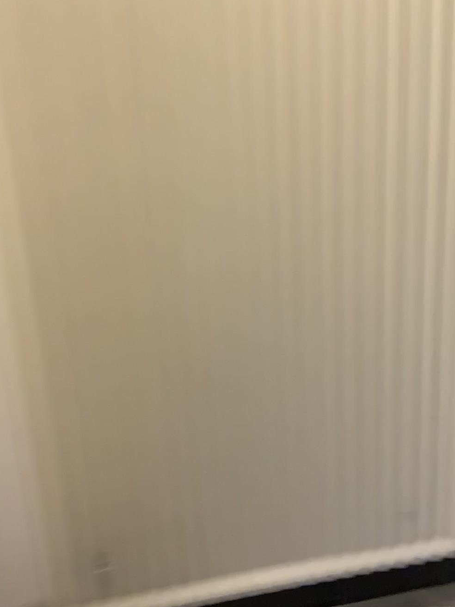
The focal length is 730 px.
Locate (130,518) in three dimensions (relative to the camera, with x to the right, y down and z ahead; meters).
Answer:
(-0.22, 0.50, 1.69)

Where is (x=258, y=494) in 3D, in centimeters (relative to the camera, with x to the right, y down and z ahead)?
(7, 45, 172)

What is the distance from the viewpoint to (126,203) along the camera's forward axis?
151 cm

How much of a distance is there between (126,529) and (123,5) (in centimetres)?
114

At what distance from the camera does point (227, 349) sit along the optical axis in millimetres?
1601

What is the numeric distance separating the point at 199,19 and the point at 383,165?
48cm

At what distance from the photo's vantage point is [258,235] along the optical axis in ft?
5.09

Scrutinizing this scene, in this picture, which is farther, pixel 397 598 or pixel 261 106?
pixel 397 598

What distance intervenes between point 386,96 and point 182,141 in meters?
0.43

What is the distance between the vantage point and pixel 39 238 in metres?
1.46

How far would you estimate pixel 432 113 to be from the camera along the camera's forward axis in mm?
1527

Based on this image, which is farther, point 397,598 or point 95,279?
point 397,598

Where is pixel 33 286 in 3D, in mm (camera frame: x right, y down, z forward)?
(-399, -34, 1489)

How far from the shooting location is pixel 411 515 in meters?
1.85

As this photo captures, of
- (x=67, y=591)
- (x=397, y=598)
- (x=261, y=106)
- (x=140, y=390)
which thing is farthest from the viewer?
(x=397, y=598)

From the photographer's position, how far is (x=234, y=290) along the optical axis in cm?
159

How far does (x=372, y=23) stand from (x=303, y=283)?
545mm

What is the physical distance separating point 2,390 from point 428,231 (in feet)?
3.28

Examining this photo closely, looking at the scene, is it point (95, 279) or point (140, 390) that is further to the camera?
point (140, 390)

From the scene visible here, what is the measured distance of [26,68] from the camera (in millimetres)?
1386

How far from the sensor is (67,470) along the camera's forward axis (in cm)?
166

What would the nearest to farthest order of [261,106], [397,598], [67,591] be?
1. [261,106]
2. [67,591]
3. [397,598]

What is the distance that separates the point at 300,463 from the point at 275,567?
28cm
